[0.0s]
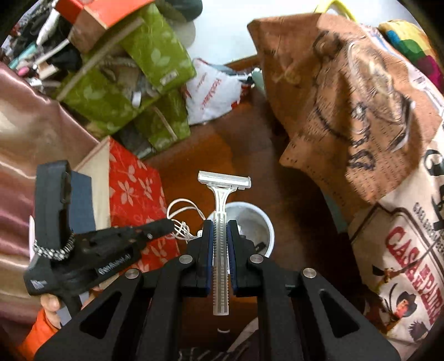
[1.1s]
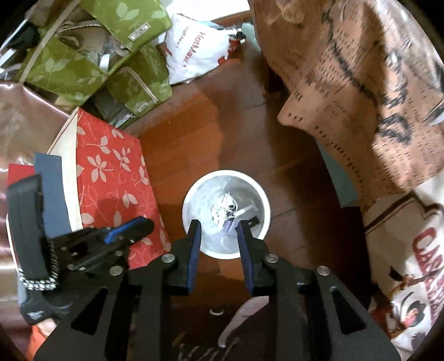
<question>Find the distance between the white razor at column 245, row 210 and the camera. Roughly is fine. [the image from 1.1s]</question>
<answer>498 millimetres.</answer>
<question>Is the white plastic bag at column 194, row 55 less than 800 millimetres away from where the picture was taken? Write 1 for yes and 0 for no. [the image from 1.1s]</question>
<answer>1</answer>
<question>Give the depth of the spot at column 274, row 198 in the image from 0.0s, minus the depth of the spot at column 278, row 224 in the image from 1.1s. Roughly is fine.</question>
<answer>112 millimetres.</answer>
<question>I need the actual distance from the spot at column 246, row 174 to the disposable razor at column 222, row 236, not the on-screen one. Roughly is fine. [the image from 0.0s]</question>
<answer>565 millimetres.</answer>
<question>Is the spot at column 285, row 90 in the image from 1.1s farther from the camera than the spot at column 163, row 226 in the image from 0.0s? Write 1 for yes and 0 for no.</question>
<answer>1</answer>
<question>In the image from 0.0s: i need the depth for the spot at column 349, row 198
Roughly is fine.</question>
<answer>212 millimetres.</answer>
